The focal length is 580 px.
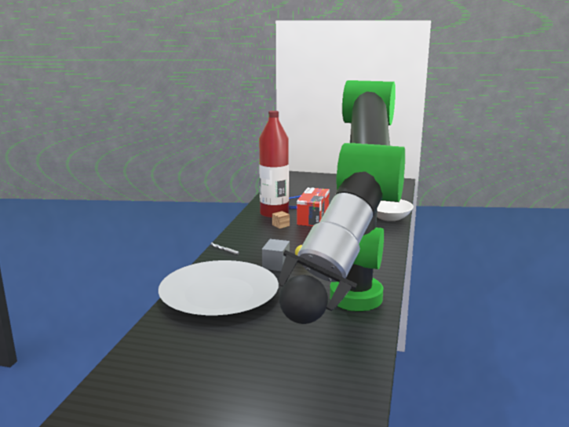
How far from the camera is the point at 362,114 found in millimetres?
1031

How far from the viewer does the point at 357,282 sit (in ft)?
3.949

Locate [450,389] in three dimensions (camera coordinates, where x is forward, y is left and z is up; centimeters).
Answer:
(214.0, -61.3, -64.9)

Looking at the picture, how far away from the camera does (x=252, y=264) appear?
1.370 m

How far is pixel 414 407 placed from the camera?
80.43 inches

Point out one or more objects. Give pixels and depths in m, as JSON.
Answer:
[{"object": "ball", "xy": [303, 299], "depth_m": 0.758}, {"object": "cube", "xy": [280, 220], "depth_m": 1.645}, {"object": "bottle", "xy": [274, 167], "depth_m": 1.688}, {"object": "plate", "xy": [218, 287], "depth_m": 1.297}]

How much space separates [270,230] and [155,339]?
607mm

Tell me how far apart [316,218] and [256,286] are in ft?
1.375

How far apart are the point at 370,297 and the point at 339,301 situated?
1.388ft

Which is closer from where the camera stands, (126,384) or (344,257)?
(344,257)

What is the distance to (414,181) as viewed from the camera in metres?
2.092

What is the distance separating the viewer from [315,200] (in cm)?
165.9

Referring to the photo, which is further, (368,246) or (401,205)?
(401,205)

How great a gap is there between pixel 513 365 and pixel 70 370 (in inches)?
68.40

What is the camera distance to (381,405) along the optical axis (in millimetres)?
921

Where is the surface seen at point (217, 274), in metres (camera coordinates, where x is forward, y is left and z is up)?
(1.354, 0.158, -0.143)

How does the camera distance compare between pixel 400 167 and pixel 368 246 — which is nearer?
pixel 400 167

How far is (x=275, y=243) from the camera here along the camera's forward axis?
141.2 cm
